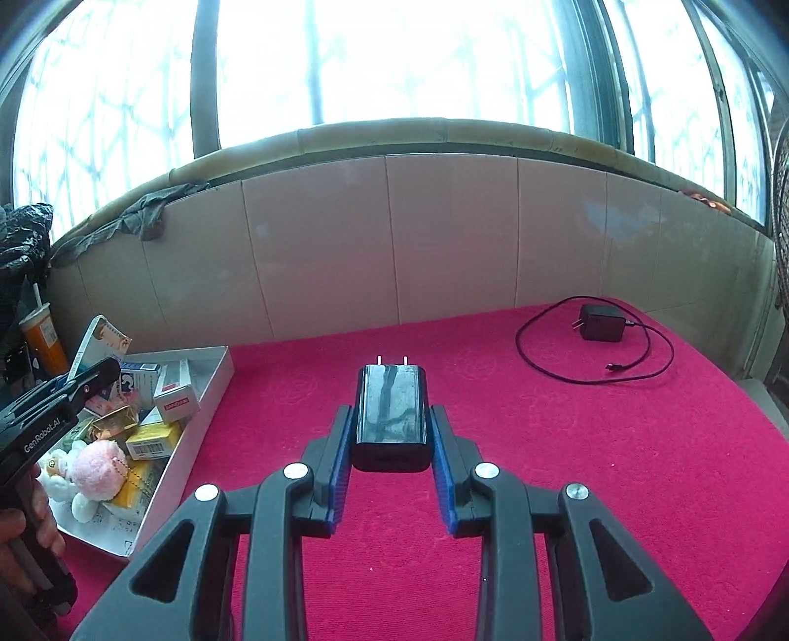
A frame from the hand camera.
1. Roughly where is the black plug adapter relative to the camera, in cm? Use x right, y down, z forward for the axes and give x, y, z.
(0.1, 3.1, 10.8)
